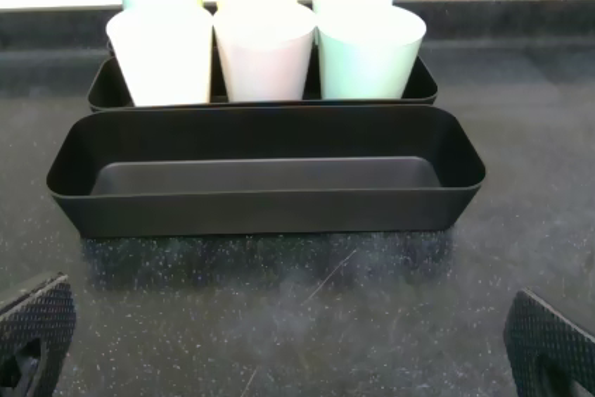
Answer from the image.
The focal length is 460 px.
To hold on to the white cup at (161, 38) for as long as possible while panning, which way should the camera go, right or left? Answer: left
To place a cup beside the white cup at (161, 38) on the side away from the green cup at (367, 71), should it go right or left of the white cup at (161, 38) in the image? Answer: left
